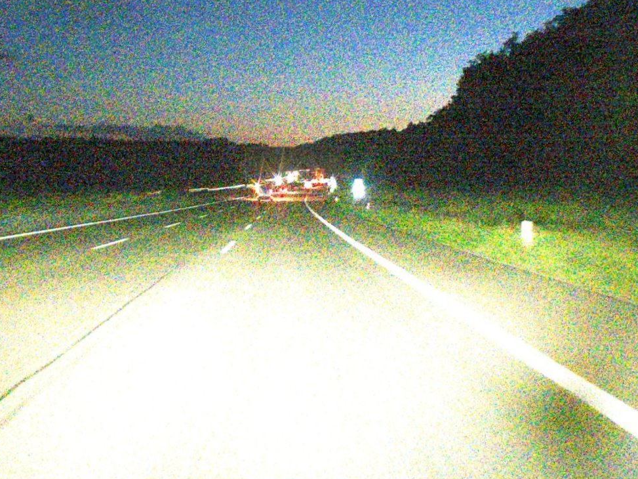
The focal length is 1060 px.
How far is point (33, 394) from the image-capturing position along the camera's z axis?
8.22 metres

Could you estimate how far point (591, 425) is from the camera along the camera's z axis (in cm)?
759

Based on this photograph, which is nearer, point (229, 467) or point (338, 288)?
point (229, 467)

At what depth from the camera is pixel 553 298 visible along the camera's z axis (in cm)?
1716

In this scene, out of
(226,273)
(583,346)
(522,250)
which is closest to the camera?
(583,346)

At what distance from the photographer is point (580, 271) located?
2024cm

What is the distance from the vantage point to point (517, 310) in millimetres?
15279

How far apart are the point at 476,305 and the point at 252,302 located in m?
3.33

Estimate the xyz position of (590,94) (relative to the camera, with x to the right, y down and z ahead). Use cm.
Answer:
(1940, -987, 7585)

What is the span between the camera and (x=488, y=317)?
14150 mm

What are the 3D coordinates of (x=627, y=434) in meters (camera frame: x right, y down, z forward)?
(2.09, 1.25, 7.28)

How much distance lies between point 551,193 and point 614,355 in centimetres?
2891

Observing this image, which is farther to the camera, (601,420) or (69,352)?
(69,352)

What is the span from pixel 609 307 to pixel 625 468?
9823 mm

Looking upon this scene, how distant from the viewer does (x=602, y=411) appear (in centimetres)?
805

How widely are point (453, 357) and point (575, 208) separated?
26044mm

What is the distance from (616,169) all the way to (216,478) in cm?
2870

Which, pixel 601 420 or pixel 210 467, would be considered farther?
pixel 601 420

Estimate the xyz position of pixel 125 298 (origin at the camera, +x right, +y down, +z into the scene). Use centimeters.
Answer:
(-290, 84, 1584)

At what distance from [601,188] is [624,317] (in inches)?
747

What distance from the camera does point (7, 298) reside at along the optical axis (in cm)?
1550

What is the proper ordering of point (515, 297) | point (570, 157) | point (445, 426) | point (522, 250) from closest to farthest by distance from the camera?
point (445, 426)
point (515, 297)
point (522, 250)
point (570, 157)

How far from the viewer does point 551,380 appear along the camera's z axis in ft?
30.9
